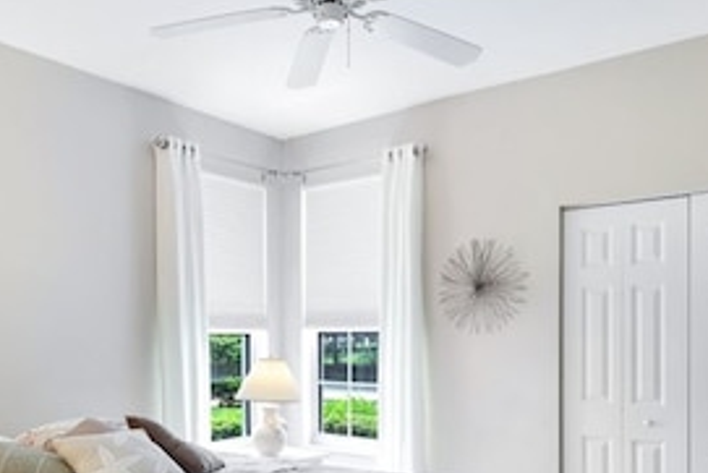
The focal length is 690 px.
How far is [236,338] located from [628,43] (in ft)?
9.69

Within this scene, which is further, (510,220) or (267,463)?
(510,220)

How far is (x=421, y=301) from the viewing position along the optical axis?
4373 millimetres

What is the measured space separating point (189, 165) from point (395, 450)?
86.7 inches

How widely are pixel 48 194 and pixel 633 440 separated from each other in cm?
336

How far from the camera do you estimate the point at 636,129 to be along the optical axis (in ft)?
12.8

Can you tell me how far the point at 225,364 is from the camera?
185 inches

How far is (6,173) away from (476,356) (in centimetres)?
282

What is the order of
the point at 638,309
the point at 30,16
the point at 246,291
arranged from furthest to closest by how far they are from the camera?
the point at 246,291, the point at 638,309, the point at 30,16

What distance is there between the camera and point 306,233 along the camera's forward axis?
5038mm

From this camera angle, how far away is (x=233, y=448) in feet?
14.5

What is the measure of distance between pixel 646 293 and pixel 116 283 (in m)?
2.88

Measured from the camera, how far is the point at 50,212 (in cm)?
354

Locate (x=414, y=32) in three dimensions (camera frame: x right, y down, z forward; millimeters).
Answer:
(205, -731, 2717)

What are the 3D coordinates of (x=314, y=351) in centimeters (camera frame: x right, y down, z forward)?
(-30, 87, 497)

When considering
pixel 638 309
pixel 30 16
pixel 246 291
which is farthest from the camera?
pixel 246 291

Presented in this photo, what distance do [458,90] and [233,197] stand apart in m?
1.62

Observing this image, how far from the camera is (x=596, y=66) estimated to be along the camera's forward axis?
4044 mm

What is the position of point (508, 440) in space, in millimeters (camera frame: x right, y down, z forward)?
(894, 1221, 4033)

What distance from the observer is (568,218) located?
13.4ft

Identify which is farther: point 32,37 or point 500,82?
point 500,82

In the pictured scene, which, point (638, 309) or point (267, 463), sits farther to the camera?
point (638, 309)

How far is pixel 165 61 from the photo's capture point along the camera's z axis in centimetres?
371
